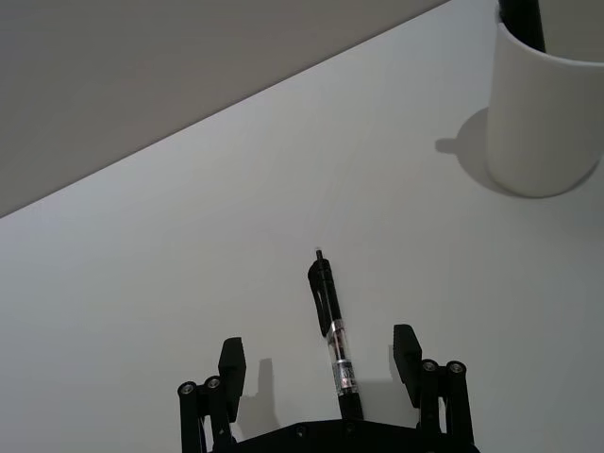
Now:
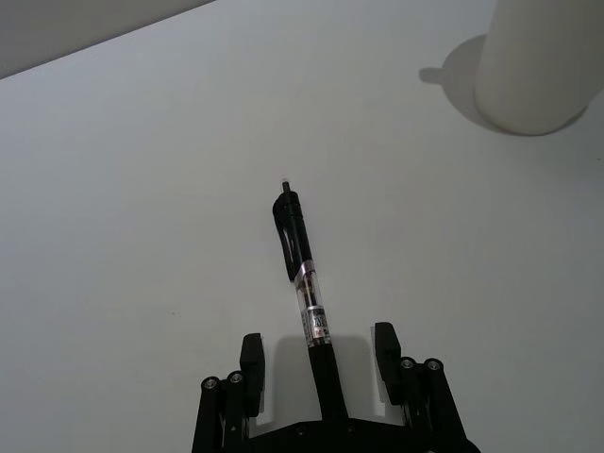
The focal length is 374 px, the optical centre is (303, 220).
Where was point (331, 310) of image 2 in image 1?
[358, 362]
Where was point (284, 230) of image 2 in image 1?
[318, 292]
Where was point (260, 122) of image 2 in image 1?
[297, 197]
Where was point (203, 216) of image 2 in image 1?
[251, 281]
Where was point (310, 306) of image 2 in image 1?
[340, 359]
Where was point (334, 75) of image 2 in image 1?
[359, 152]
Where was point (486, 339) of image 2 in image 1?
[498, 391]
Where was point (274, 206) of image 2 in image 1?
[309, 271]
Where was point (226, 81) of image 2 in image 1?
[269, 163]
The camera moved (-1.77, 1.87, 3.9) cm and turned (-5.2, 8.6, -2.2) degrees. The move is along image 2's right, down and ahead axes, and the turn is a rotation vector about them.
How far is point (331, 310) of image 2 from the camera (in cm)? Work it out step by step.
Same point in image 1: (358, 362)
Lens distortion: small
Without the rotation = (358, 362) rotated by (5.2, -8.6, 2.2) degrees = (296, 324)
Disparity in x = 296 - 331 = -35 px
Pixels from centre = 296 - 303 = -7 px
Depth = (focal length * move right - pixels from centre * move ahead) / disparity = (374 * (-1.77) - (-7) * 3.9) / (-35) = (-661.98 - (-27.3)) / (-35) = -634.68 / (-35) = 18.1 cm
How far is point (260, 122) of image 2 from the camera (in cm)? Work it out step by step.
Same point in image 1: (297, 197)
Lens distortion: small
Without the rotation = (297, 197) rotated by (5.2, -8.6, 2.2) degrees = (241, 161)
Disparity in y = 161 - 122 = 39 px
Pixels from centre = 161 - 220 = -59 px
Depth = (focal length * move down - pixels from centre * move ahead) / disparity = (374 * 1.87 - (-59) * 3.9) / 39 = (699.38 - (-230.1)) / 39 = 929.48 / 39 = 23.8 cm
